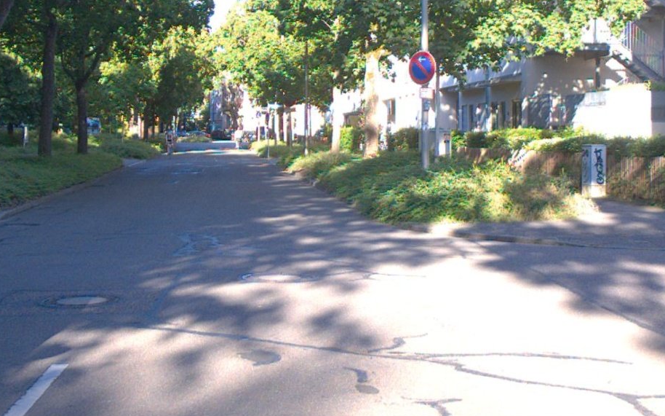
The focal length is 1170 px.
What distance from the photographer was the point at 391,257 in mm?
13373

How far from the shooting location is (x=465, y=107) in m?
58.8

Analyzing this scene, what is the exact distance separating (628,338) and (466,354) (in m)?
1.35

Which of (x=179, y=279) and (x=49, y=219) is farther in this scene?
(x=49, y=219)

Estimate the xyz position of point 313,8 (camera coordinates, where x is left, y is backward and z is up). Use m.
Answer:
(0.76, -45.38, 7.38)

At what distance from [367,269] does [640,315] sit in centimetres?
352

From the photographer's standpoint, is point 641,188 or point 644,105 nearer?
point 641,188

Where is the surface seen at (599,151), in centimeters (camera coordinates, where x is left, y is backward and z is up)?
(-571, -2520, 116)

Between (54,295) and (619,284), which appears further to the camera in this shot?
(619,284)

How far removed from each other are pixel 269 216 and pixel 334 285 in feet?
29.5

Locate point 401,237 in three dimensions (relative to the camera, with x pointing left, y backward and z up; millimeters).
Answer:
(-936, -16019, -379)

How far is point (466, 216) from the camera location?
63.5 ft

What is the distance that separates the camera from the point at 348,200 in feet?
81.3

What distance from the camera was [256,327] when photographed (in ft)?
29.8

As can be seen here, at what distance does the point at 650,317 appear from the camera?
9.67 metres

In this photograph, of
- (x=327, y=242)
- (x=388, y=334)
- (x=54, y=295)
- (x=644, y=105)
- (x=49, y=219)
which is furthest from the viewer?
(x=644, y=105)

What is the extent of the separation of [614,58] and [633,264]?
3498 centimetres

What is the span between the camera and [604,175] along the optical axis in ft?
82.8

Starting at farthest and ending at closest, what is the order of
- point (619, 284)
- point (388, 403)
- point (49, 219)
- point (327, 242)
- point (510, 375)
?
point (49, 219)
point (327, 242)
point (619, 284)
point (510, 375)
point (388, 403)

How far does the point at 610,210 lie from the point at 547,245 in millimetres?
5040

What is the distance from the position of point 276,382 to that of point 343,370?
471 millimetres

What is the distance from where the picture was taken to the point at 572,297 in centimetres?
1054

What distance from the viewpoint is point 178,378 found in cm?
725
